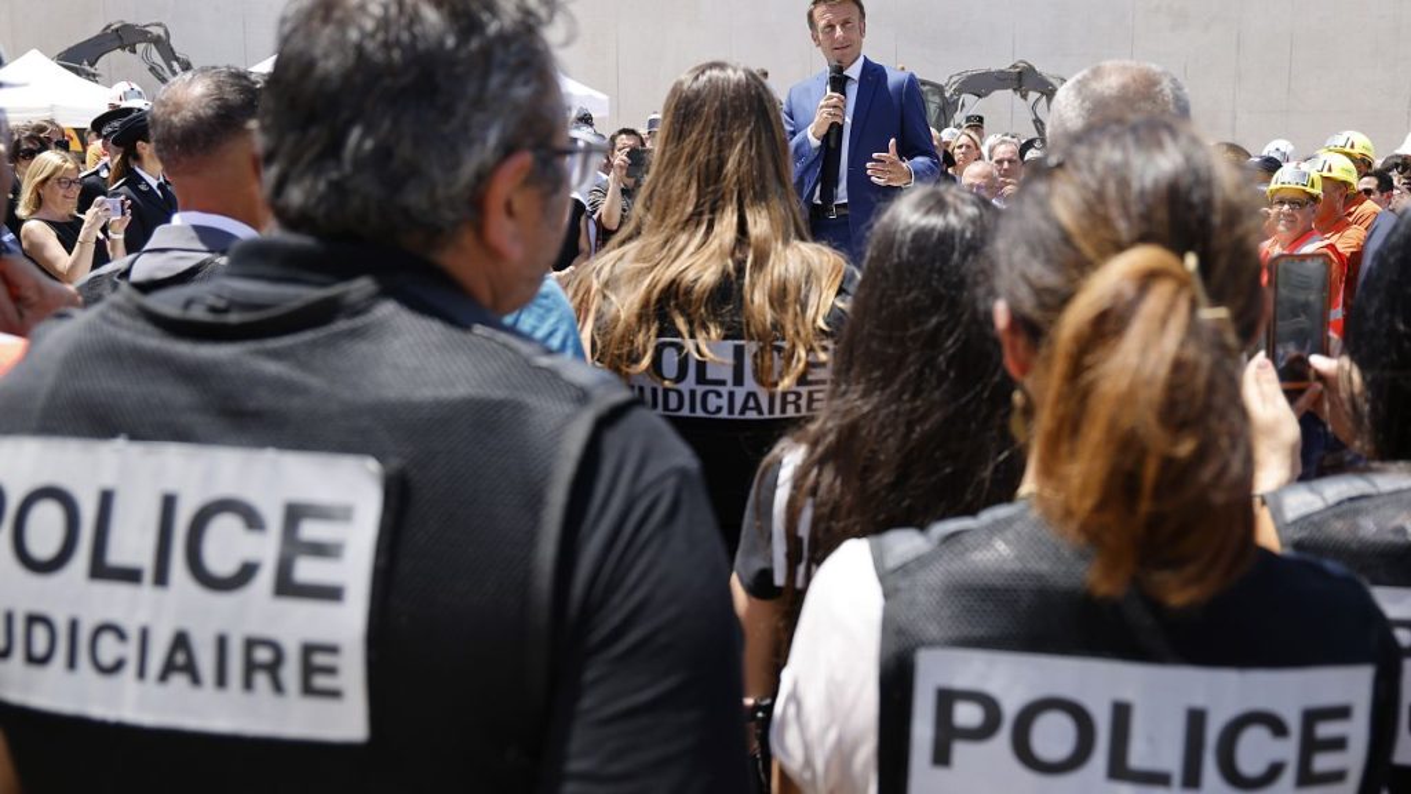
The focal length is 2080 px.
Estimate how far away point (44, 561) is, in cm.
158.6
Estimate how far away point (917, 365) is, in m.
2.131
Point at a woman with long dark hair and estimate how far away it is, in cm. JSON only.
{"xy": [1107, 536], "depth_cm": 159.0}
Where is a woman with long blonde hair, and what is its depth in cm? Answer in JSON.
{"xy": [717, 283], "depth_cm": 284.7}
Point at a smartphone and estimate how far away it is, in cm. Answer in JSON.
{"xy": [1298, 314], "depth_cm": 223.7}
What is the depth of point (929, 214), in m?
2.174
